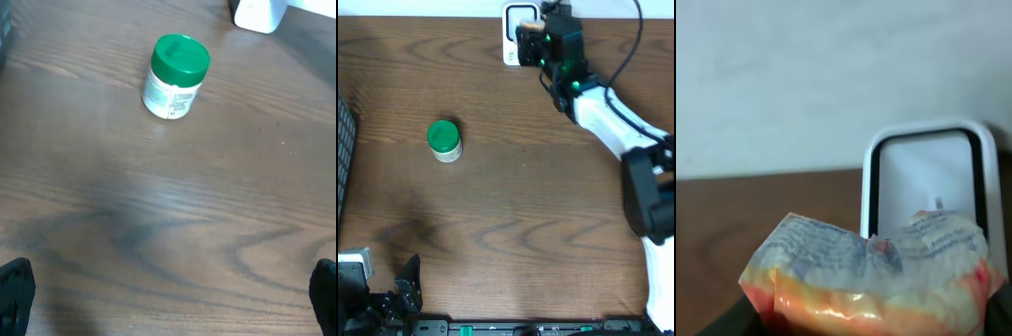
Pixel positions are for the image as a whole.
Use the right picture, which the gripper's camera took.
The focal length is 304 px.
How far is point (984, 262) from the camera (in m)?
0.071
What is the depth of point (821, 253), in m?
0.071
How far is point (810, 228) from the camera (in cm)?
7.8
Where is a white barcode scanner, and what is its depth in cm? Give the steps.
Position in the image: (928, 173)
Endpoints: (861, 208), (1001, 199)
Apparent size = √((1001 − 861)² + (208 − 199)²) = 140 px
Physical size ≈ 8.4 cm
Depth = focal length × physical size ÷ apparent size = 304 × 8.4 ÷ 140 = 18.2 cm
